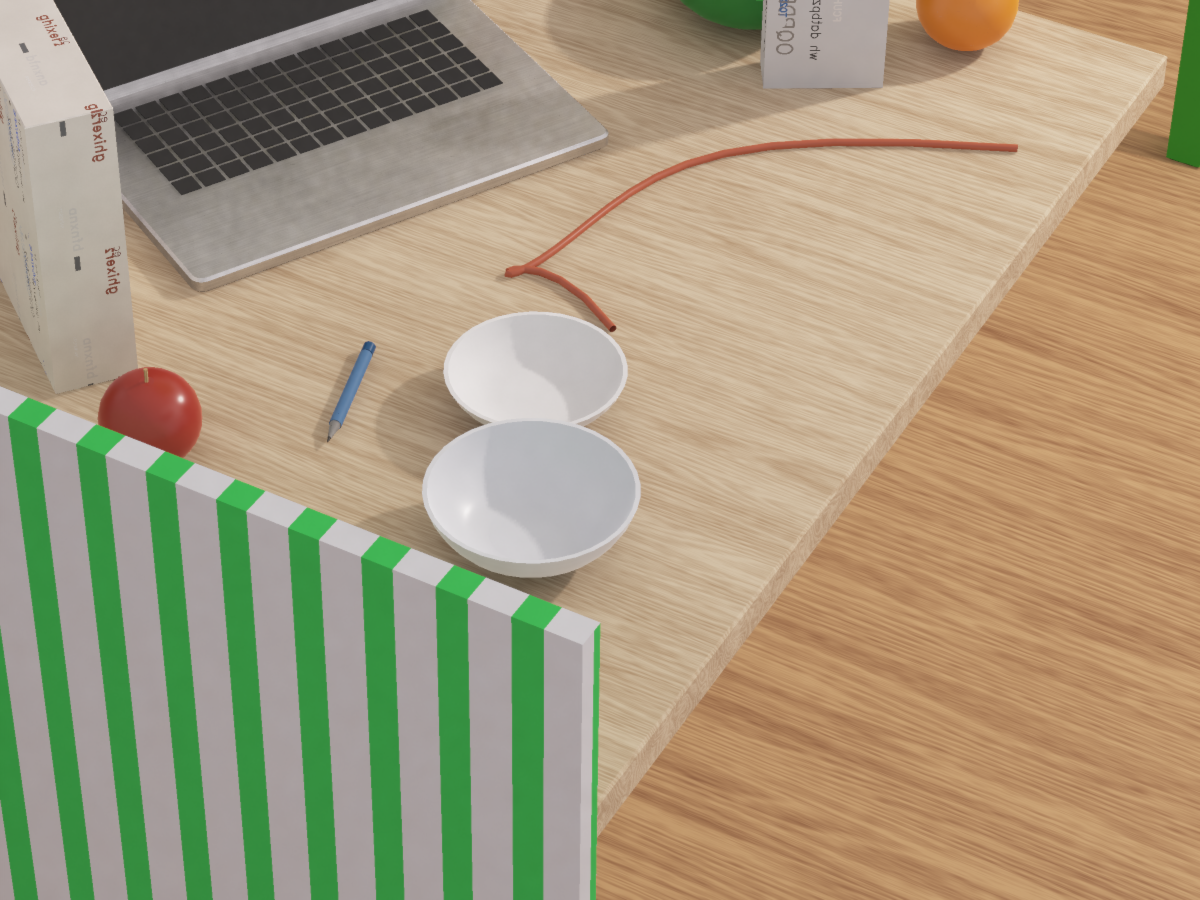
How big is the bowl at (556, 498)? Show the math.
Real size ~ 13.5 cm
Edge pixels: (423, 498), (639, 498)
Size in the image = 639 - 423 = 216 px
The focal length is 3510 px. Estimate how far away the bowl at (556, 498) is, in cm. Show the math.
Distance = focal length * real size / size in the image = 3510 * 13.5 / 216 = 219.4 cm
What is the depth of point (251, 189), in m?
2.475
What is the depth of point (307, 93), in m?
2.561
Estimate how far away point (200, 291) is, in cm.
240.3
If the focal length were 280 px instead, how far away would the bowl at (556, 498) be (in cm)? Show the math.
Distance = focal length * real size / size in the image = 280 * 13.5 / 216 = 17.5 cm
